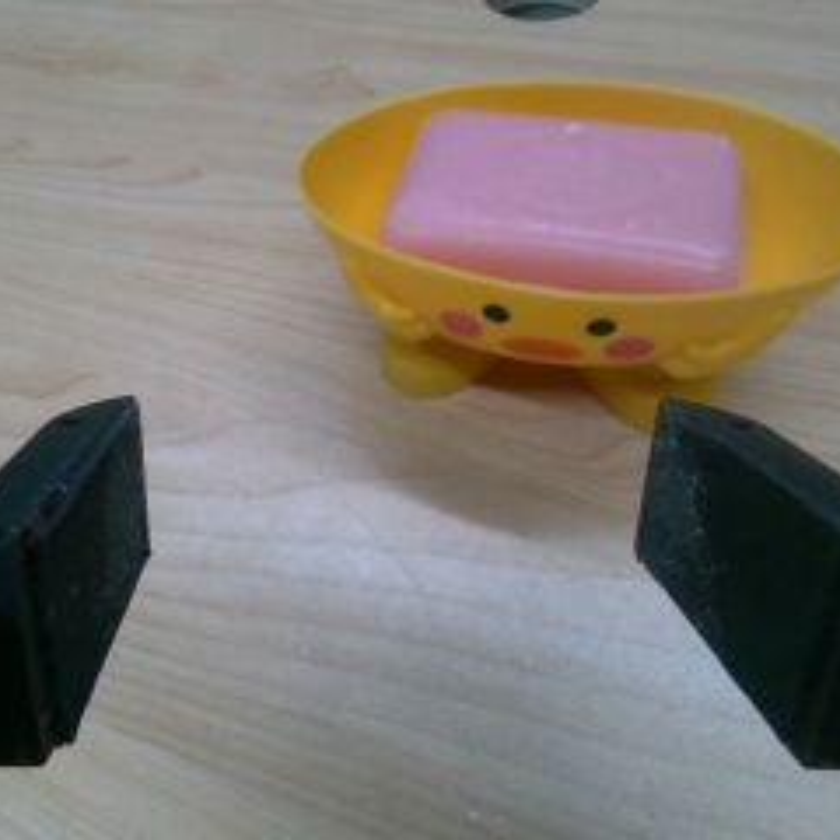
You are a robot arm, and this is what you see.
1. Now find how far the yellow oval dish near (820, 211) is from the pink soap bar near (582, 204). Measure in cm.
5.5 cm
2. From where this photo was taken, how far away is the yellow oval dish near (820, 211)? Measure in cm.
16.9 cm
